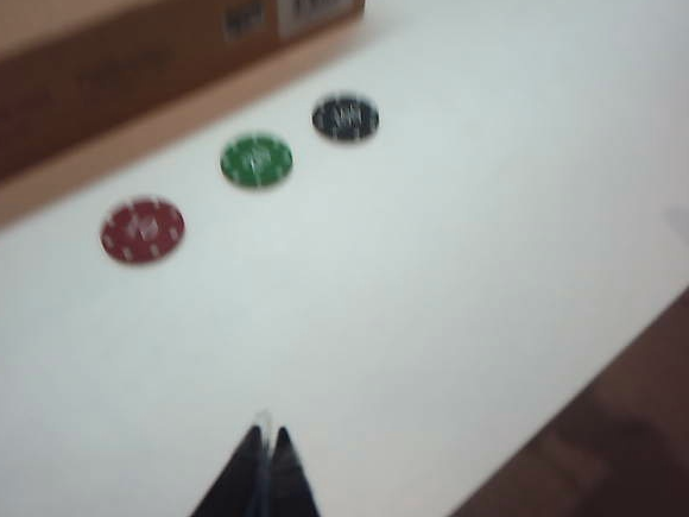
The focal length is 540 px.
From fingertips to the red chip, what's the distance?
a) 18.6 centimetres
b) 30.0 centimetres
a)

